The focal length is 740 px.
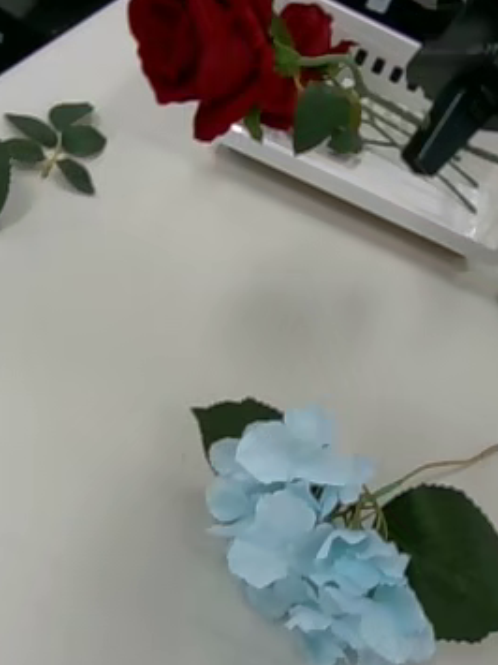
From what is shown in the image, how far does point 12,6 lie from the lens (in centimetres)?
214.4

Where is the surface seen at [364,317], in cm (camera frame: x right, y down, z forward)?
(10.7, -1.3, 68.4)

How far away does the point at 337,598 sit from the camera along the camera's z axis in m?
0.39

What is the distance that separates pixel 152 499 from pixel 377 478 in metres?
0.18

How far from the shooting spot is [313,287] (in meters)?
0.69

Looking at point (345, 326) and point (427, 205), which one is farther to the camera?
point (427, 205)

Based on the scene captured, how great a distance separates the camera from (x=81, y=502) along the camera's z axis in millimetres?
447

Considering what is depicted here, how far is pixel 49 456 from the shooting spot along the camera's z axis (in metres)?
0.46

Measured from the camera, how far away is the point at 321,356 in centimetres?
62.2

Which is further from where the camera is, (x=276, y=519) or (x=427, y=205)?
(x=427, y=205)

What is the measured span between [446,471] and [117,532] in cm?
27.3

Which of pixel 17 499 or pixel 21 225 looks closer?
pixel 17 499

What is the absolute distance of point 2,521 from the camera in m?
0.42

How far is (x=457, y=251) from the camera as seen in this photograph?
2.608ft

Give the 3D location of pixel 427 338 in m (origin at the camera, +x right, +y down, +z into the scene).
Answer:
(0.169, 0.006, 0.694)

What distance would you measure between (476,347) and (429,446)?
0.16m

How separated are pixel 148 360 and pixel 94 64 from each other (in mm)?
444
